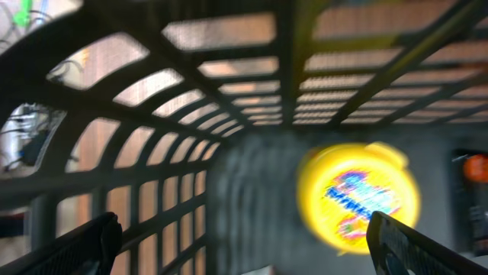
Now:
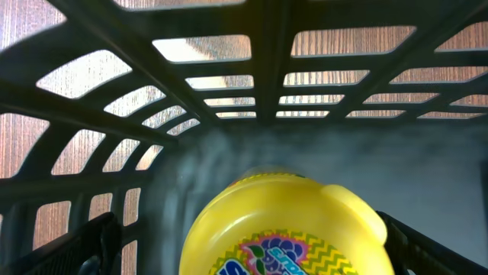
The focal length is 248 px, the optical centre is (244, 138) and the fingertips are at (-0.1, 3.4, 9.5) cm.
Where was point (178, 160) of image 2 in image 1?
[225, 154]
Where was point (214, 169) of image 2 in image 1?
[252, 160]
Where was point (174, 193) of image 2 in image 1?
[224, 176]
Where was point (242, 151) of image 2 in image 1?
[271, 146]
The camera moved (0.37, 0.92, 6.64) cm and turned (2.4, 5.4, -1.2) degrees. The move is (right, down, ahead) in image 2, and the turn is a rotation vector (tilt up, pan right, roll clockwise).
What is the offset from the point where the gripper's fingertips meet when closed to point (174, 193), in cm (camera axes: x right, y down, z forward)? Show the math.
In image 1: (224, 176)
Lens distortion: small
Without the rotation = (224, 176) rotated by (-2.4, -5.4, 1.2) degrees = (199, 187)
Shift in x = 199 - 174 = 25 px
Pixels from centre = 199 - 244 = -45 px
Depth = (focal length * move right - pixels from centre * move ahead) / shift = (248 * 0.37 - (-45) * 6.64) / 25 = (91.76 - (-298.8)) / 25 = 390.56 / 25 = 15.6 cm
Right of the camera = (x - centre x) * depth / focal length = (174 - 244) * 15.6 / 248 = -4.4 cm
Down from the camera = (y - centre y) * depth / focal length = (193 - 138) * 15.6 / 248 = 3.5 cm
Offset = (right, down, depth) - fingertips = (-4.4, 3.5, 15.6) - (-0.1, 3.4, 9.5) = (-4.3, 0.1, 6.1) cm
Is that point where the fingertips would close? no
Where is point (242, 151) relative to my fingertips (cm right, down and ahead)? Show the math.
In image 1: (271, 146)
Lens distortion: small
Without the rotation = (271, 146) rotated by (-2.4, -5.4, 1.2) degrees = (247, 157)
Shift in y = 157 - 151 = 6 px, too small to triangulate
Depth by eye: about 15.2 cm
Right of the camera = (x - centre x) * depth / focal length = (242 - 244) * 15.2 / 248 = -0.1 cm
Down from the camera = (y - centre y) * depth / focal length = (151 - 138) * 15.2 / 248 = 0.8 cm
Offset = (right, down, depth) - fingertips = (-0.1, 0.8, 15.2) - (-0.1, 3.4, 9.5) = (0.0, -2.6, 5.7) cm
Is that point where the fingertips would close? no
